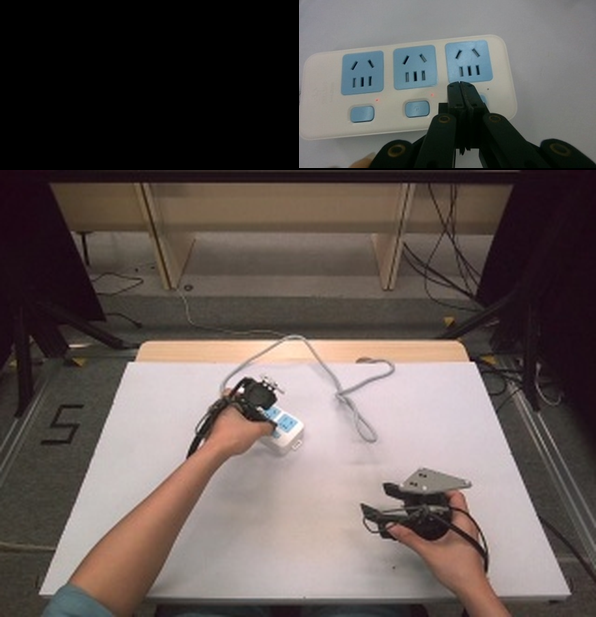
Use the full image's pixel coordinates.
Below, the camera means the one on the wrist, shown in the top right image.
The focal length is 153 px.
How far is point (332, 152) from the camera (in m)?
0.138
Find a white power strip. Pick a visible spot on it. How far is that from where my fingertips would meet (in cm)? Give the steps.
Where the fingertips would meet: pixel (460, 94), depth ≈ 11.4 cm
White power strip: pixel (407, 84), depth ≈ 11.8 cm
Ahead = object depth - fingertip depth = 11.8 - 11.4 = 0.4 cm
Right of the fingertips ≈ -4.0 cm
Down from the fingertips ≈ -0.7 cm
Total distance = √(ahead² + right² + down²) = √(0.4² + (-4.0)² + (-0.7)²) = 4.1 cm
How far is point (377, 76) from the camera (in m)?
0.120
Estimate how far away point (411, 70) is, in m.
0.120
